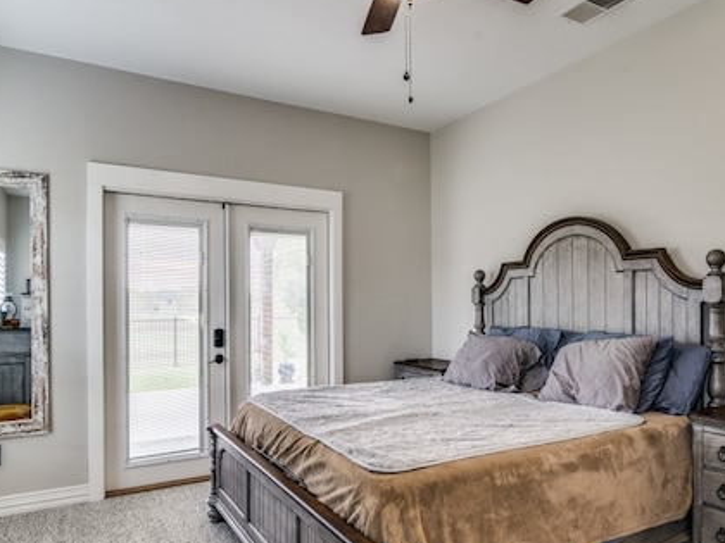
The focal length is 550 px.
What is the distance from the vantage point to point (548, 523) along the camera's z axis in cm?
193

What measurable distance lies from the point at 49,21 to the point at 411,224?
9.71ft

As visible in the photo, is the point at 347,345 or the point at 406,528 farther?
the point at 347,345

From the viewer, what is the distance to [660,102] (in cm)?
312

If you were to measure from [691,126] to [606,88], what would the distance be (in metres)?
0.67

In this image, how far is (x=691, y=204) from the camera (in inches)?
115

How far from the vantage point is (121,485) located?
3821mm

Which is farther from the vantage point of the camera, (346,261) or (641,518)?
(346,261)

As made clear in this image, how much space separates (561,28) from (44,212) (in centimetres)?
340

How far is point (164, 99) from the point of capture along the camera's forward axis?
4091 mm

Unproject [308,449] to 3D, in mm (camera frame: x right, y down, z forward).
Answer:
(-215, 725, 2199)

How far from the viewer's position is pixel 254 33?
11.2 ft

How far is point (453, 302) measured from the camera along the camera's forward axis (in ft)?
15.7

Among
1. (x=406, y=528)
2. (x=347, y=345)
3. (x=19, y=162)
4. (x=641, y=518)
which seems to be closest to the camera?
(x=406, y=528)

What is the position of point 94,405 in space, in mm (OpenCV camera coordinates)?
(-1767, 904, 3725)

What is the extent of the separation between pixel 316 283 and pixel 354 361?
742mm

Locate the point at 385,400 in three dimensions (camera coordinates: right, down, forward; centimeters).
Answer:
(14, 73, 303)

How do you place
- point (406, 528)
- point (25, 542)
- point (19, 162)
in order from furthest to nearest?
point (19, 162)
point (25, 542)
point (406, 528)

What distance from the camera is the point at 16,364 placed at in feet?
11.8

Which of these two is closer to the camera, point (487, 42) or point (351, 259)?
point (487, 42)

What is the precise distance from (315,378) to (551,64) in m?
2.95

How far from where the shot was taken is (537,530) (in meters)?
1.90

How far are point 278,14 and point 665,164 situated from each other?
7.70ft
